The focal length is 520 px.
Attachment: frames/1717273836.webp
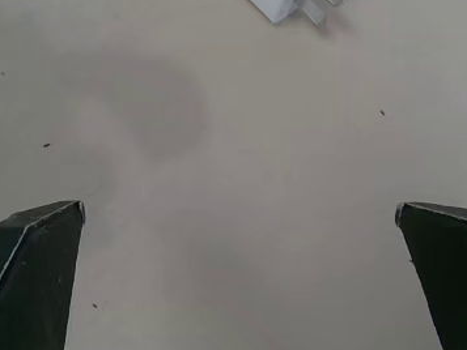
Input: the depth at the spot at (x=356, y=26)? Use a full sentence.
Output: Relative to the camera, the spot at (x=356, y=26) sits at a depth of 0.226 m.
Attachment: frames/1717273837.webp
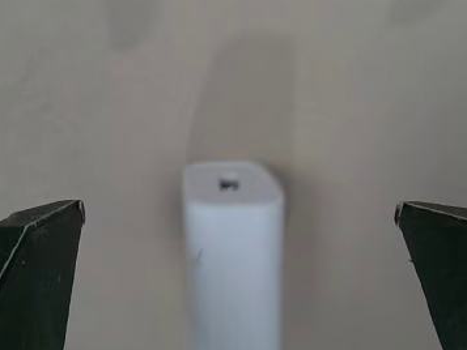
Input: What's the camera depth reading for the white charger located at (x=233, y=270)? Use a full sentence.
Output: The distance from the camera to the white charger located at (x=233, y=270) is 0.133 m.
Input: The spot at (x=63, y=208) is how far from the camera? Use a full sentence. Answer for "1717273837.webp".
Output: Relative to the camera, the spot at (x=63, y=208) sits at a depth of 0.093 m.
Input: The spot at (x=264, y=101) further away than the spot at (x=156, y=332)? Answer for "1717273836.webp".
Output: Yes.
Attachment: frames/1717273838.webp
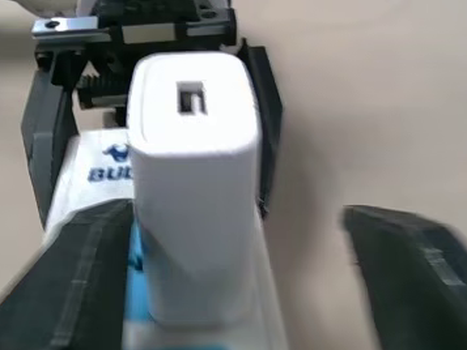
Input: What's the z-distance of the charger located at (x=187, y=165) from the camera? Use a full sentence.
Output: From the lens, the charger located at (x=187, y=165) is about 0.095 m away.
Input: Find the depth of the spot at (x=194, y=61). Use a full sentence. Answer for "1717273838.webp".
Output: From where the picture was taken, the spot at (x=194, y=61) is about 0.123 m away.
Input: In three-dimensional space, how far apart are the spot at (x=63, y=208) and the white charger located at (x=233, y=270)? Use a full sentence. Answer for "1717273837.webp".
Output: The distance of the spot at (x=63, y=208) from the white charger located at (x=233, y=270) is about 0.054 m.
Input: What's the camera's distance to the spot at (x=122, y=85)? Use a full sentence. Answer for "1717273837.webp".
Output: The photo places the spot at (x=122, y=85) at a depth of 0.147 m.
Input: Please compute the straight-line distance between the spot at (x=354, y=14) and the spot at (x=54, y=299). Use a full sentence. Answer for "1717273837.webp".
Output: The segment joining the spot at (x=354, y=14) and the spot at (x=54, y=299) has a length of 0.116 m.
